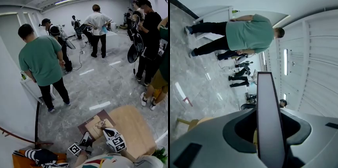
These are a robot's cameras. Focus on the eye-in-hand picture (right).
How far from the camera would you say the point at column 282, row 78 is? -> Roughly 3.67m
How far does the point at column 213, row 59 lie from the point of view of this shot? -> Roughly 1.55m
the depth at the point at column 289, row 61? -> Roughly 2.43m
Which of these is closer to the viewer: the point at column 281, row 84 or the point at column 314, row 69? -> The point at column 314, row 69
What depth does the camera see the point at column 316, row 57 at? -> Roughly 1.09m
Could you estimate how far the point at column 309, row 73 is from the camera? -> Roughly 1.54m
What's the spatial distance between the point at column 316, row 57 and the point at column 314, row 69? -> Roughly 0.42m
